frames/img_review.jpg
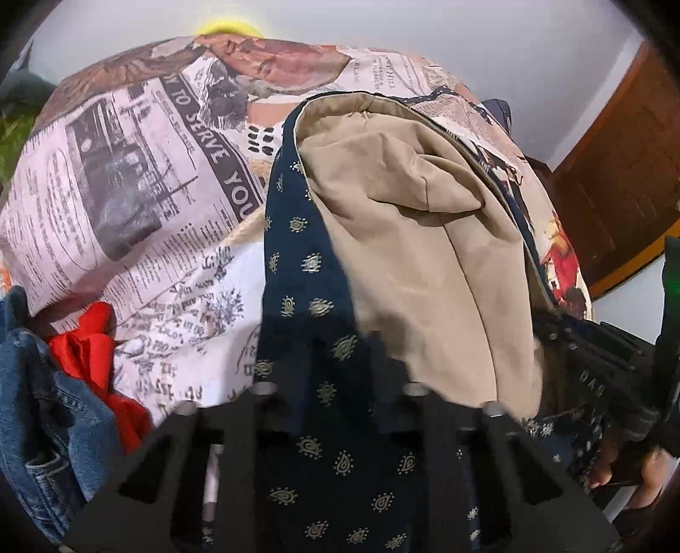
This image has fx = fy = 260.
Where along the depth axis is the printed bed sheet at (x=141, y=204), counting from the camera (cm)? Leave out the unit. 15.0
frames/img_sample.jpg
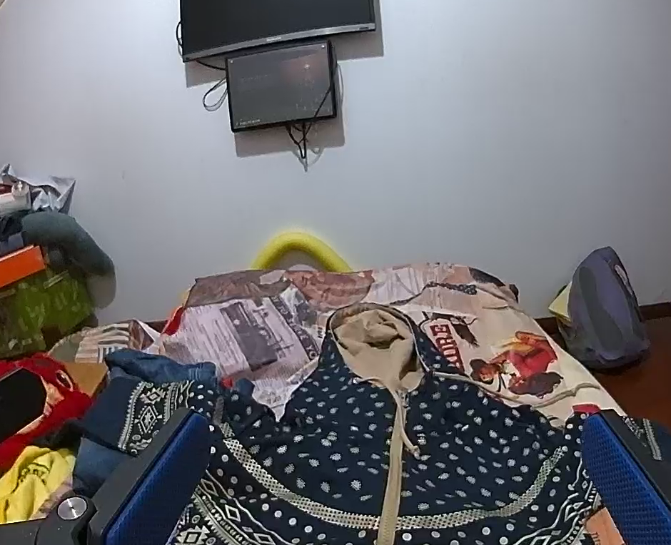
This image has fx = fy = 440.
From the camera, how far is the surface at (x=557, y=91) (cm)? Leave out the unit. 143.1
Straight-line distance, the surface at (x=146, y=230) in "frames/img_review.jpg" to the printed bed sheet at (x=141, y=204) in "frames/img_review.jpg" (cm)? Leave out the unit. 2.1
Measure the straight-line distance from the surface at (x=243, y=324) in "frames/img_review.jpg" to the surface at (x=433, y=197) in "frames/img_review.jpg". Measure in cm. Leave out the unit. 14.2
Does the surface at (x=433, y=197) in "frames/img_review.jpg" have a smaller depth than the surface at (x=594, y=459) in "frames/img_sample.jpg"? No
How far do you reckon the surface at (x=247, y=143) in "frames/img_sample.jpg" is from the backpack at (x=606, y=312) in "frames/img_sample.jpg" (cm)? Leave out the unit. 149.0
